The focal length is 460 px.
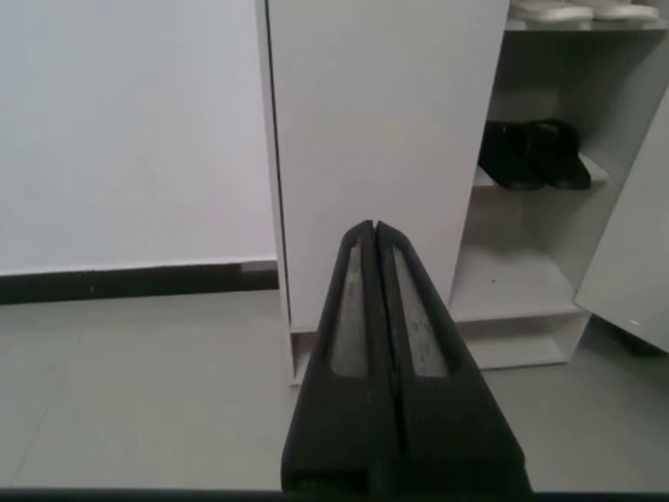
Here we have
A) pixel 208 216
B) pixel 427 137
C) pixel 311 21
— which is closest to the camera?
pixel 311 21

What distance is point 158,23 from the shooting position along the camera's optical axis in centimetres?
63.0

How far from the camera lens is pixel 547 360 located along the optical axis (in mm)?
782

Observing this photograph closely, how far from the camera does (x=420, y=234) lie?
22.69 inches

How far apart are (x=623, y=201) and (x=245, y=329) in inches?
24.60

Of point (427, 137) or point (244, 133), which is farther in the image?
point (244, 133)

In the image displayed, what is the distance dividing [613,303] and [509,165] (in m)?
0.255

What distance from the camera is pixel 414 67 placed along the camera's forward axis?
0.450m

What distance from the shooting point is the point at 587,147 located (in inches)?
26.46

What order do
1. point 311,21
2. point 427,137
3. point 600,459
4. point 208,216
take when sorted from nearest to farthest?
point 311,21, point 427,137, point 600,459, point 208,216

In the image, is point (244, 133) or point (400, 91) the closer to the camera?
point (400, 91)

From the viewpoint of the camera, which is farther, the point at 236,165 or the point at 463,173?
the point at 236,165

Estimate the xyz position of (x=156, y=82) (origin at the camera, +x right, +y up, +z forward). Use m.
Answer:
(-0.262, 0.247, 0.676)

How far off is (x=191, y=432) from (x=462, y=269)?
0.500 m

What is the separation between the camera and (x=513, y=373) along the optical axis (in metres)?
0.783

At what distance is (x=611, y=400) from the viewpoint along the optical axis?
74.5 cm

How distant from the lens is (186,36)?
644mm

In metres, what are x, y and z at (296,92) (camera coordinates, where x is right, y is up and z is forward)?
(-0.037, 0.153, 0.445)

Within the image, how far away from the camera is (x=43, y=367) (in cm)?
77.3

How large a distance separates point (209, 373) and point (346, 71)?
0.546 meters

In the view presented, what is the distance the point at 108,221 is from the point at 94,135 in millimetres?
154

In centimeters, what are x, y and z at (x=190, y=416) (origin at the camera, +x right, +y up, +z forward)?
(-22.4, -25.6, 70.5)

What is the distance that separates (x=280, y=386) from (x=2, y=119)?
1.924 ft
